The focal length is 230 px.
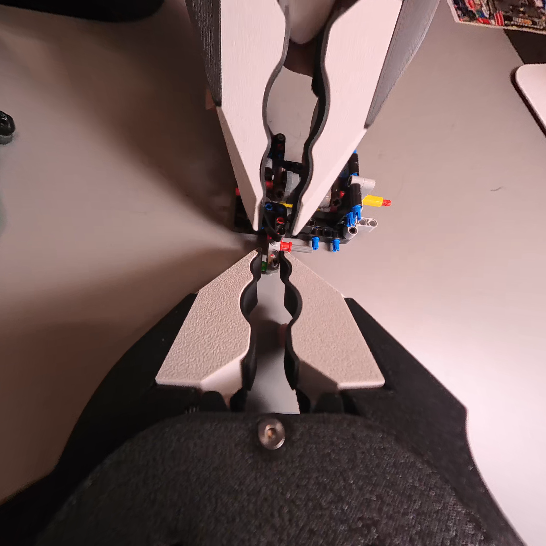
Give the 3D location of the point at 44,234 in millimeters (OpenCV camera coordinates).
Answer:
(-154, -26, 154)

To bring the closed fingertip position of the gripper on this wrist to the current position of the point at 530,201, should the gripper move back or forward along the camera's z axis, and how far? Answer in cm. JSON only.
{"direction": "forward", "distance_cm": 6.1}

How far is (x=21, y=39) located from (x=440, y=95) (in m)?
0.392

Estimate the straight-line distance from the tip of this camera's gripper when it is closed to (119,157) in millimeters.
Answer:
142

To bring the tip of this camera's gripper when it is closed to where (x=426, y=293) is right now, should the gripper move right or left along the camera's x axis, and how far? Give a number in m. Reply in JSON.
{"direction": "right", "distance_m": 0.118}

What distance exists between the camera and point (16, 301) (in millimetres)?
141

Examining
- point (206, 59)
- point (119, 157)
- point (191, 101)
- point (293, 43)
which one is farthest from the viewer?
point (191, 101)

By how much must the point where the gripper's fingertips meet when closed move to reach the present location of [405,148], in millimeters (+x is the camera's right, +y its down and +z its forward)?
(124, -102, 61)

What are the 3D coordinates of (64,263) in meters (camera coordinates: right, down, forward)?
(-0.137, -0.006, 0.150)

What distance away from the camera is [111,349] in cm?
14.0

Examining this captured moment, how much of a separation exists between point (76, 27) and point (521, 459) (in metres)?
0.487

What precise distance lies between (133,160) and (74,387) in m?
0.160

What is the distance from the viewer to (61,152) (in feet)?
0.563

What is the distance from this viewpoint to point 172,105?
0.196 meters

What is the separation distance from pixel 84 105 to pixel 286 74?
0.178 m

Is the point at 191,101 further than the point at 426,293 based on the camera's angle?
Yes

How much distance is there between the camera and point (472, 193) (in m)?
0.208

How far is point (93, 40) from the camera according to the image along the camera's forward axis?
20.5 centimetres

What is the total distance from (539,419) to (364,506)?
0.216m

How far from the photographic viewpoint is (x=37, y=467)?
0.120 metres

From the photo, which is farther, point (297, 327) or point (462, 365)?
point (462, 365)

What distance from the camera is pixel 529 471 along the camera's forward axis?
0.149 m

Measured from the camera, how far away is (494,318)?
177 mm

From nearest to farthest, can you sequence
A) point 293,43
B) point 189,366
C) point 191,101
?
1. point 189,366
2. point 293,43
3. point 191,101

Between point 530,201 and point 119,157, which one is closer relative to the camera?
point 119,157

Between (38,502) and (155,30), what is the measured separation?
0.353m

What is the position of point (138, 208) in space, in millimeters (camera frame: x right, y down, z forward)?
(-98, -47, 167)
